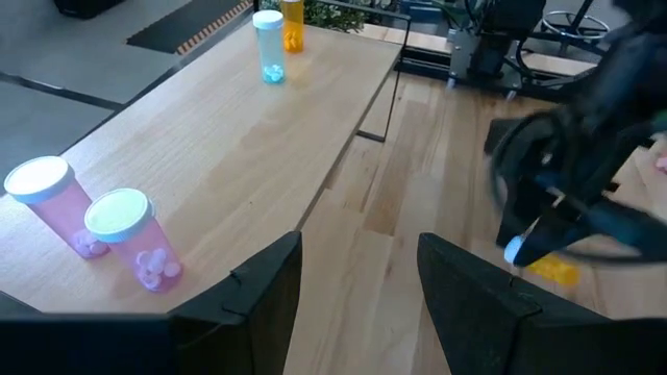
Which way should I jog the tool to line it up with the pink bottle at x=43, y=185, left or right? Left for the pink bottle at x=43, y=185.
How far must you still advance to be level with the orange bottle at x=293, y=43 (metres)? Around 0.314 m to go.
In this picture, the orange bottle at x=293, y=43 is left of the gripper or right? My answer: left.
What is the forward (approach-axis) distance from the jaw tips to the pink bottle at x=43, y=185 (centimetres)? About 5.2 cm along the axis.
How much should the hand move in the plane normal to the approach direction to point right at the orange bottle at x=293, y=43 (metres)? Move 0.059 m to the left and 0.082 m up.
